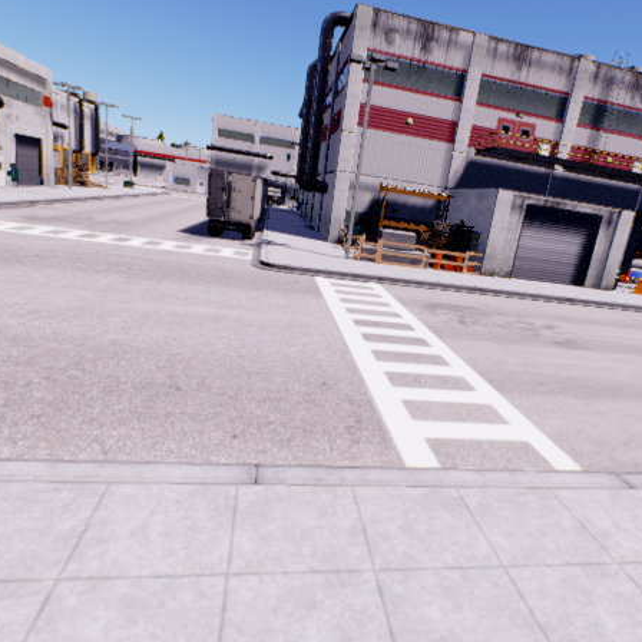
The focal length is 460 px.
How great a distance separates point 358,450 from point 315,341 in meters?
4.91

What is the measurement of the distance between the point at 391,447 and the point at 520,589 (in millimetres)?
2898

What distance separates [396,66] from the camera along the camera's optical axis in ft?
73.4

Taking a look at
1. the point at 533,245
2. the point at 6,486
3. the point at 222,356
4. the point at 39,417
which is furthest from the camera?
the point at 533,245

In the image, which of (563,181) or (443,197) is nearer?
(443,197)

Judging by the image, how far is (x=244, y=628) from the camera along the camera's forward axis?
3.53m

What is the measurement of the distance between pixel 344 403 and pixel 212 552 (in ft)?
13.7

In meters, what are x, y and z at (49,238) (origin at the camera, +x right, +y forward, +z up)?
(-11.47, 20.68, 3.52)

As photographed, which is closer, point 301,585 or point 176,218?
point 301,585

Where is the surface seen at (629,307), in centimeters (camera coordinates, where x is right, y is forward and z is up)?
(1616, 2262, 72)

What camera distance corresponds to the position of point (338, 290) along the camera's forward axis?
58.7 ft

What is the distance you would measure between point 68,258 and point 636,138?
125ft

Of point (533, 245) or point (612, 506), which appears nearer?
point (612, 506)

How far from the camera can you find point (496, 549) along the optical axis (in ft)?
14.9

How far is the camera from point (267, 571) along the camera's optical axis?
13.3 ft

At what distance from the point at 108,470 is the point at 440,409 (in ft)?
18.0

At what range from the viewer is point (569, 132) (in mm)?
32001

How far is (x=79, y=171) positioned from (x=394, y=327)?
54.4 metres

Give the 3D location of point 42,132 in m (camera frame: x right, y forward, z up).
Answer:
(-26.75, 47.06, 18.28)

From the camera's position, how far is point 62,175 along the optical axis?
53.7m

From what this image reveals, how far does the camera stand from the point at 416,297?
18492 mm

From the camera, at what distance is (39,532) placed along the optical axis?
4.29m

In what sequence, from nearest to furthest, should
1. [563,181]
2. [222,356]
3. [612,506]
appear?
1. [612,506]
2. [222,356]
3. [563,181]
